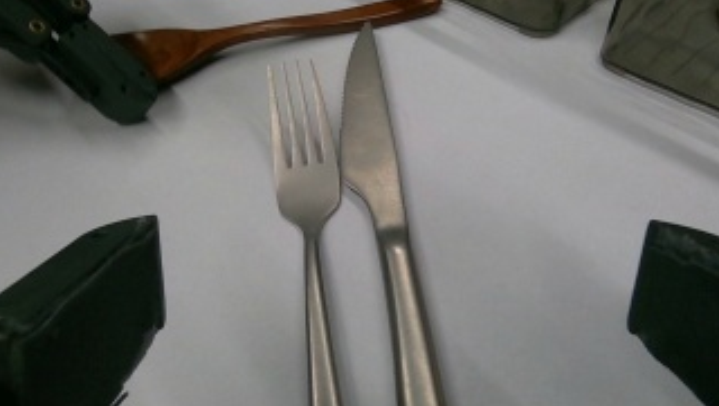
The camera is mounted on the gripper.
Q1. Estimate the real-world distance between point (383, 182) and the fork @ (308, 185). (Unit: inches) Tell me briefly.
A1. Approximately 1.1 inches.

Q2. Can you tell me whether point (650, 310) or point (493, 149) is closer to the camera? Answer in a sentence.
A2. The closer one is point (650, 310).

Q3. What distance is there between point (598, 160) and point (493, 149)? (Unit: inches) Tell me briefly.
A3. Looks like 1.4 inches.

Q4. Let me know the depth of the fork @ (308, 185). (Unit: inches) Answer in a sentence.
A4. The camera is 7.0 inches from the fork @ (308, 185).

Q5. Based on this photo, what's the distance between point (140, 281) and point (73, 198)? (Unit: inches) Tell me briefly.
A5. ~5.5 inches

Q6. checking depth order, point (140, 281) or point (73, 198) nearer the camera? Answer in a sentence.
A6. Pretty sure it's point (140, 281).

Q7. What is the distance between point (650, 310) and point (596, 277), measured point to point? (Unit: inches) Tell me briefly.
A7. Close to 2.4 inches.

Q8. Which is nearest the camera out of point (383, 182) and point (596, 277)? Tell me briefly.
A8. Should be point (596, 277).

